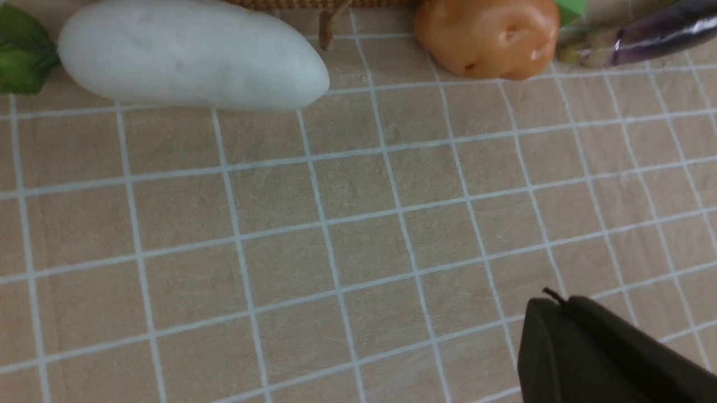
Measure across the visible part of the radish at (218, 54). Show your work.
True size: about 12.2 cm
Edges: (57, 47), (322, 60)
Apparent size = sqrt((322 - 57)^2 + (60 - 47)^2) = 265 px
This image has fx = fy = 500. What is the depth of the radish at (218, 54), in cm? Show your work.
Distance = focal length * true size / apparent size = 500 * 12.2 / 265 = 23.0 cm
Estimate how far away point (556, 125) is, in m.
0.358
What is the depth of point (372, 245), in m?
0.292
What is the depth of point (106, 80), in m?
0.236
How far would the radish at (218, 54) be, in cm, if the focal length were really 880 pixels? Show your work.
Distance = focal length * true size / apparent size = 880 * 12.2 / 265 = 40.5 cm
